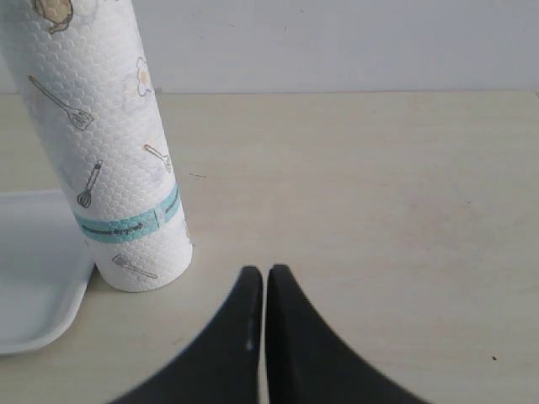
Measured left/right from the fingertips, the roll sits 100 mm to the left.
Along the camera's viewing axis, the roll is 264 mm out.
